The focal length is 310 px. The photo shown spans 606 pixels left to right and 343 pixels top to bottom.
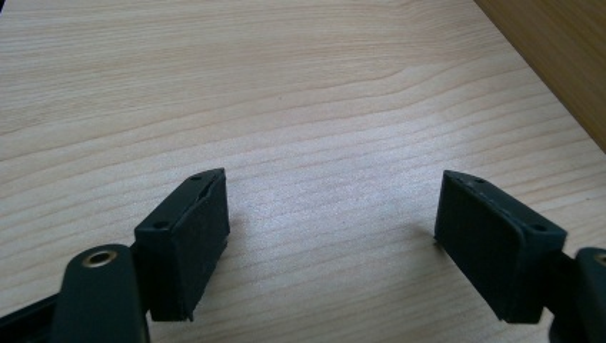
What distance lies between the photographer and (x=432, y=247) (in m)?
0.107

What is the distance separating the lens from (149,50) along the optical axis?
5.87 inches

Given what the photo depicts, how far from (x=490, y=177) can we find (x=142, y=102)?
147 millimetres

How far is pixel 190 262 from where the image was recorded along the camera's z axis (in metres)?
0.070

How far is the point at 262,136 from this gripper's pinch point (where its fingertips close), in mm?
37

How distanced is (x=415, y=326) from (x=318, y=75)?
109 millimetres

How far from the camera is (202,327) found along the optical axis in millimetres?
93

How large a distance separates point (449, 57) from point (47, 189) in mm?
182

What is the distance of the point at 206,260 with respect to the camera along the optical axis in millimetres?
78

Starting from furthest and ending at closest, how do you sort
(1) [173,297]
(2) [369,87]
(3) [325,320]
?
(2) [369,87] > (3) [325,320] > (1) [173,297]

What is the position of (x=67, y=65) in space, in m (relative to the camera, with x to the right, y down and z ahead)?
(-0.110, -0.050, 0.143)

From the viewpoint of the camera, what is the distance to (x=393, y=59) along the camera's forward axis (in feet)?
0.494

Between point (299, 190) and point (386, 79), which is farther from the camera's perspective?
point (386, 79)

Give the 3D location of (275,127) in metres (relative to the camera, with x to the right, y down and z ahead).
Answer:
(-0.012, -0.018, 0.129)

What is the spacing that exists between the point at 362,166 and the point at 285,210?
35 millimetres

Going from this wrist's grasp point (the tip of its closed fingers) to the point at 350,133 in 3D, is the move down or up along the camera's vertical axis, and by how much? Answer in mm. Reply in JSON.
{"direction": "up", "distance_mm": 23}

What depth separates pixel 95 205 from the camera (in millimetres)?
111

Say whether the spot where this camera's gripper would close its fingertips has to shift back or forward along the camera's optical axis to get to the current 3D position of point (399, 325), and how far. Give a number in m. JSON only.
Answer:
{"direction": "back", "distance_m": 0.019}

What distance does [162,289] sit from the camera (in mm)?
67

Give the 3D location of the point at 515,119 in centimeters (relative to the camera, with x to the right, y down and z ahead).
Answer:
(9.3, -2.3, 13.5)

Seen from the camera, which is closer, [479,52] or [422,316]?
[422,316]

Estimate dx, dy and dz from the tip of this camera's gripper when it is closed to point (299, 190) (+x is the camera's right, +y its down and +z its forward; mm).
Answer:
(-11, 0, 2)

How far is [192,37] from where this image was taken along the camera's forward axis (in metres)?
0.154

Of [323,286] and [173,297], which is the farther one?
[323,286]

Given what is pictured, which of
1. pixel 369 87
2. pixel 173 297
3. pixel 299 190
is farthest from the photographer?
pixel 369 87

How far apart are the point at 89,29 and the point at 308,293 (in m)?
0.166

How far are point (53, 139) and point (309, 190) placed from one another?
10.5cm
